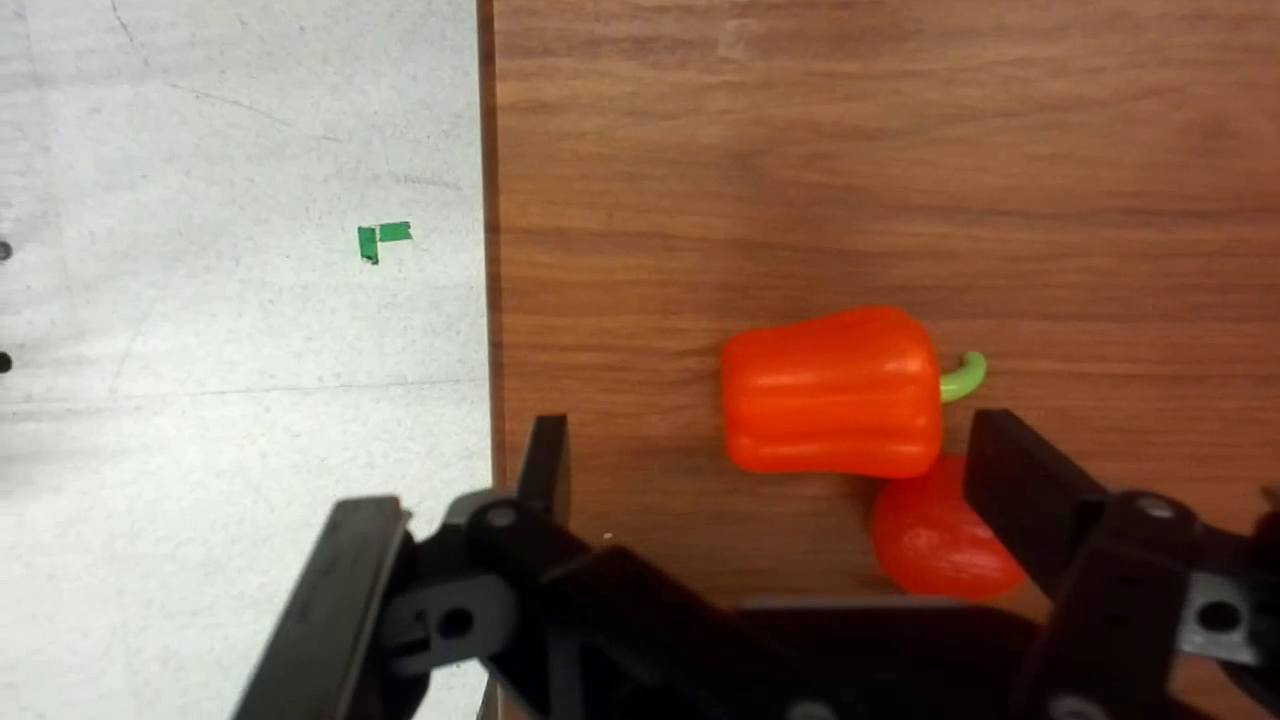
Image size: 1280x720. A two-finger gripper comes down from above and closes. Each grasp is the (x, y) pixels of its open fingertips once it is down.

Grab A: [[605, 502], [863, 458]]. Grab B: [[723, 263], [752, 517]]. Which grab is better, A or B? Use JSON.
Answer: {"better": "B", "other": "finger_hits_object"}

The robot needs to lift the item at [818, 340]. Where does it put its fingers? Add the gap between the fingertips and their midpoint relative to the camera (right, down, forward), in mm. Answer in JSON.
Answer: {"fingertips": [[682, 394], [946, 372]], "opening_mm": 78, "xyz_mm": [52, 7, 219]}

